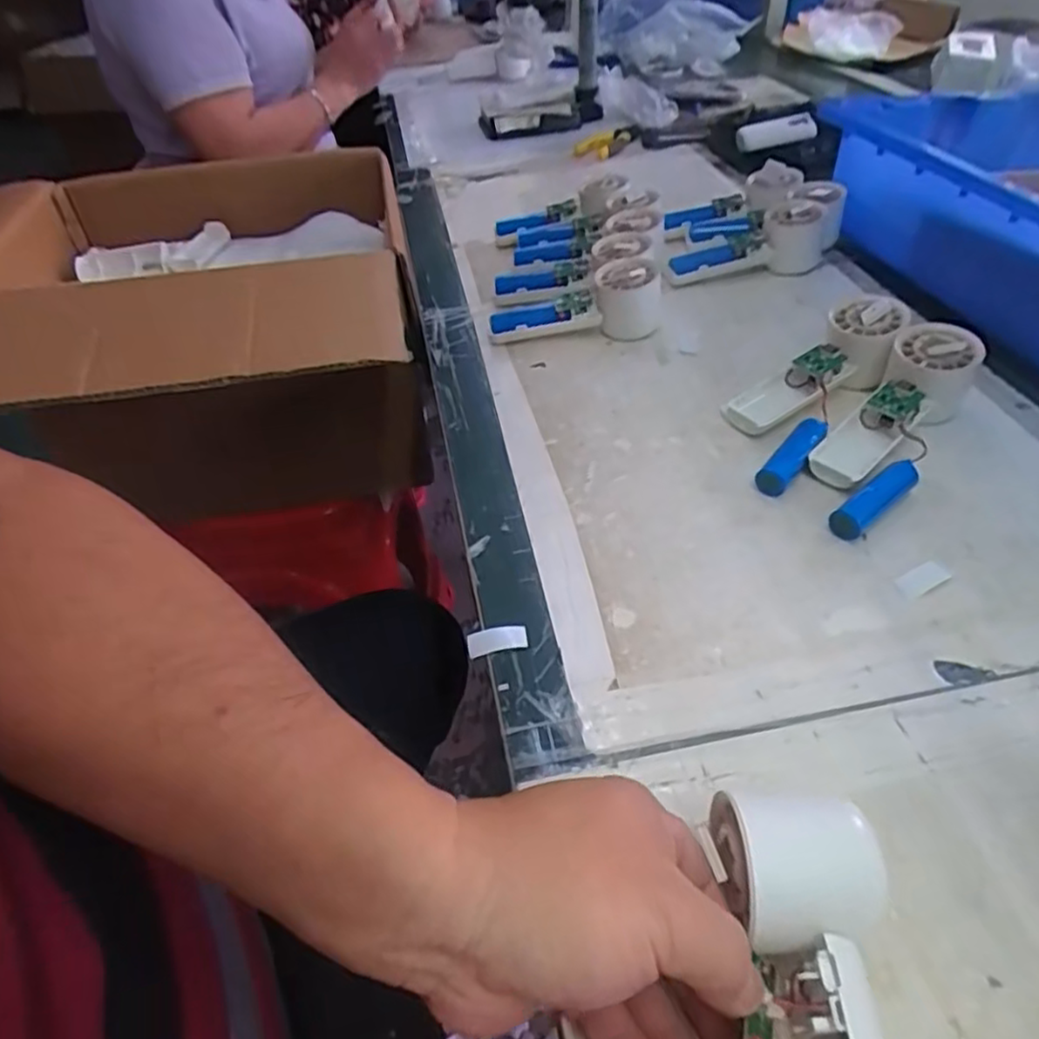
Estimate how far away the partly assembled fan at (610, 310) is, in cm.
62.4
